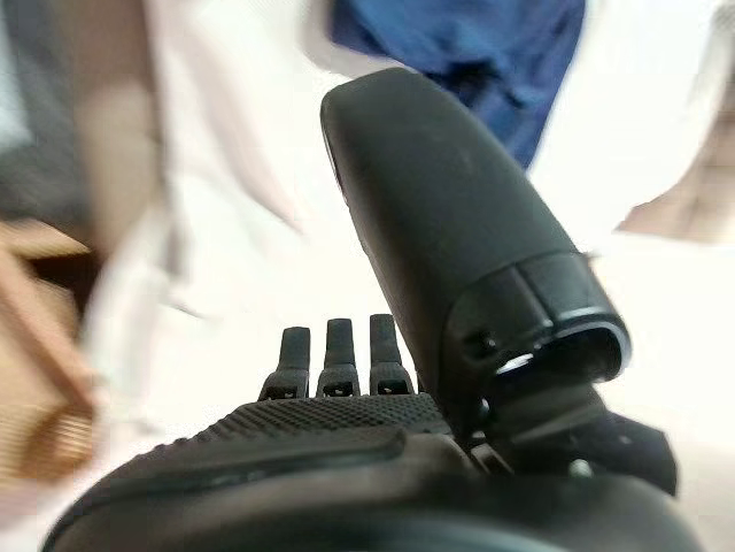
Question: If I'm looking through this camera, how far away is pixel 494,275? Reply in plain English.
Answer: 5.5 cm from the camera.

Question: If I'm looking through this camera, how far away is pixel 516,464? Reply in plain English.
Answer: 5.2 cm from the camera.

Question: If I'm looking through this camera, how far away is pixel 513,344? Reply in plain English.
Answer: 5.1 cm from the camera.

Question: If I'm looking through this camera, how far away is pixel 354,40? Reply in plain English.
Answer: 33.2 cm from the camera.

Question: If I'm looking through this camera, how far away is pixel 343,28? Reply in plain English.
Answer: 32.7 cm from the camera.

